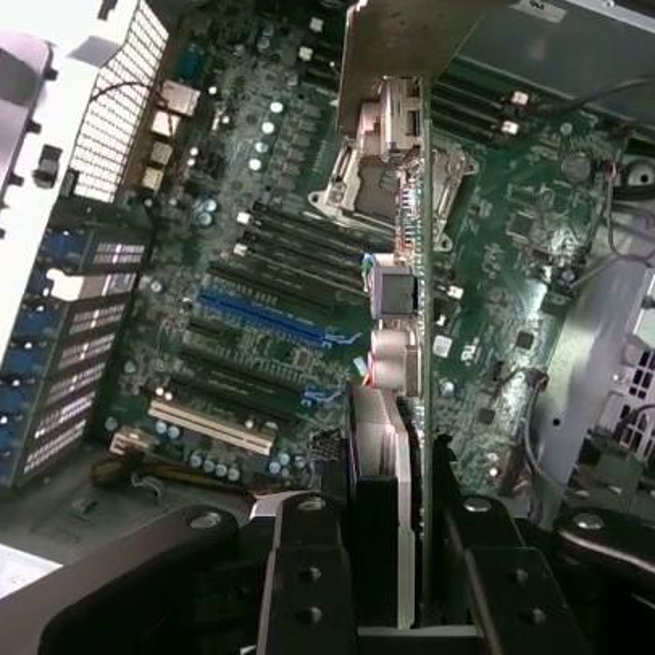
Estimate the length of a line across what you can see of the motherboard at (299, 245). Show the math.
True span ≈ 30.2 cm
Edges: (131, 198), (561, 320)
Span in pixels = √((561 - 131)² + (320 - 198)²) = 447 px
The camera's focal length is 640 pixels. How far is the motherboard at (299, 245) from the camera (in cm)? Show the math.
Depth = focal length × true span / span in pixels = 640 × 30.2 / 447 = 43.2 cm
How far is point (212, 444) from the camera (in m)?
0.435
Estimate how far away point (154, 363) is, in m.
0.435
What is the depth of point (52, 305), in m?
0.325
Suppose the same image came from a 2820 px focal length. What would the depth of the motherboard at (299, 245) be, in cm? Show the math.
Depth = focal length × true span / span in pixels = 2820 × 30.2 / 447 = 190.5 cm
